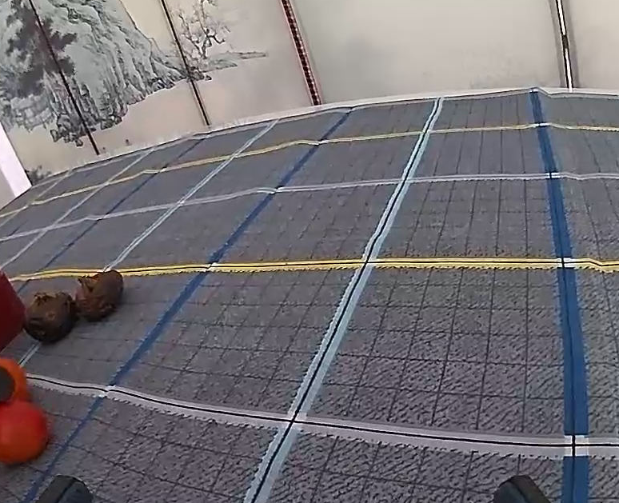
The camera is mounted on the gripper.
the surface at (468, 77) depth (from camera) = 828 mm
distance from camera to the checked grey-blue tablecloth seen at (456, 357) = 186 mm
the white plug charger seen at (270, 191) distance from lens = not in view
